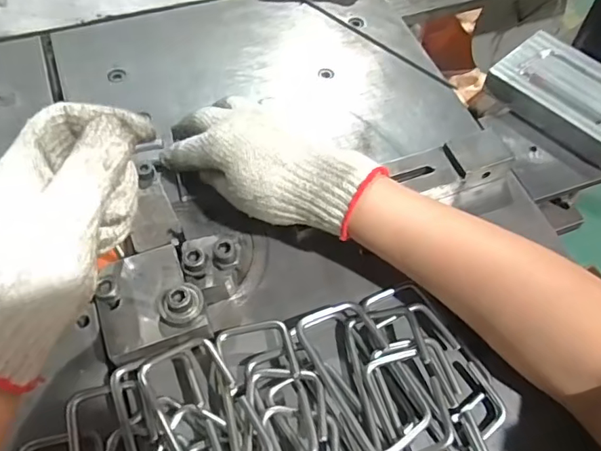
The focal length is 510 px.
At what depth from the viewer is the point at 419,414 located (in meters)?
0.325

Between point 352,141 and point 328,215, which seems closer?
point 328,215

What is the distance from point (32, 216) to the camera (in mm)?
266

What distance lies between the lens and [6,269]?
25.9 cm

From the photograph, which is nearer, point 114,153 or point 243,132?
point 114,153

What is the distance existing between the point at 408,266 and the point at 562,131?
22.5cm

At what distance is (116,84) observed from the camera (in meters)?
0.511

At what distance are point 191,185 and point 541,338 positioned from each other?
29.4 centimetres

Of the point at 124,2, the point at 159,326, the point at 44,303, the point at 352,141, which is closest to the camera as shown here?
the point at 44,303

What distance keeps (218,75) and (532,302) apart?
1.235ft

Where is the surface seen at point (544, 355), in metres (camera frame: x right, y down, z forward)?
(0.154, 0.082, 0.303)

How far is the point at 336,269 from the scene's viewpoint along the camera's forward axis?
39.0cm

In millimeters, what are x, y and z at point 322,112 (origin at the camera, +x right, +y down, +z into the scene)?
(22, -108, 493)

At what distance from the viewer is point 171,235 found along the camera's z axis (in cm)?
38.3

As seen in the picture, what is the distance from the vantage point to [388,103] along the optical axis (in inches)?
19.46

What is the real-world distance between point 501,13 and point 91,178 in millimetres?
695

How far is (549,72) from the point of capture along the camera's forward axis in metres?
0.479

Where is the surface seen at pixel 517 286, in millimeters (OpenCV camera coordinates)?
(137, 38, 306)

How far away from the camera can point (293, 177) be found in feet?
1.167

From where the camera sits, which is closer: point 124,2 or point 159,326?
point 159,326

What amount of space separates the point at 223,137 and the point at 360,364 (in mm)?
186

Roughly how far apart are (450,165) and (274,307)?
0.615 feet

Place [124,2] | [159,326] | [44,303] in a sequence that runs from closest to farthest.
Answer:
[44,303]
[159,326]
[124,2]
